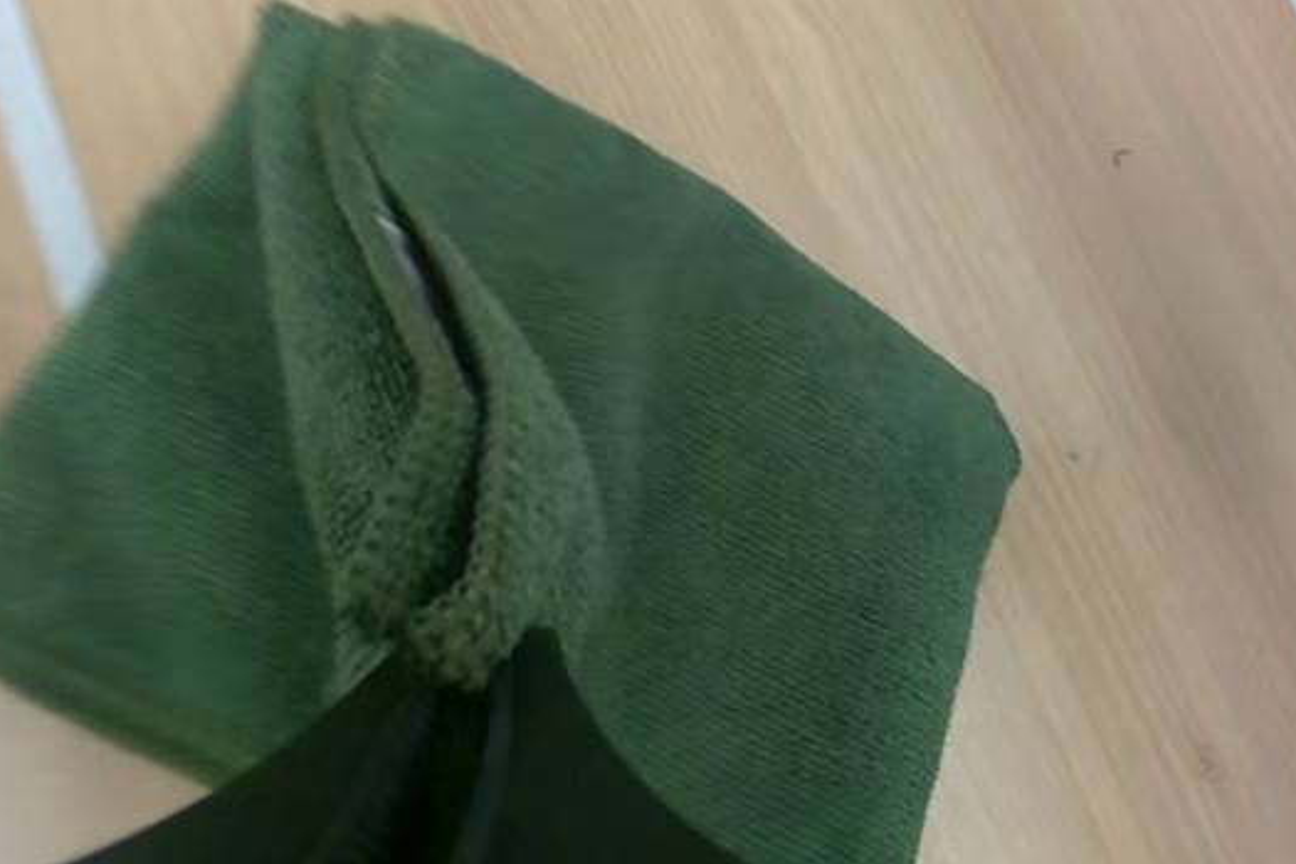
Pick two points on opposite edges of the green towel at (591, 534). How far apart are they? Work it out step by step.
Actual size ≈ 21.1 cm
Edges: (94, 300), (949, 703)
Apparent size = √((949 - 94)² + (703 - 300)²) = 945 px
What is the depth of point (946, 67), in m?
0.30
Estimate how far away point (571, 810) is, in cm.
7.1
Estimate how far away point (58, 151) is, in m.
0.21
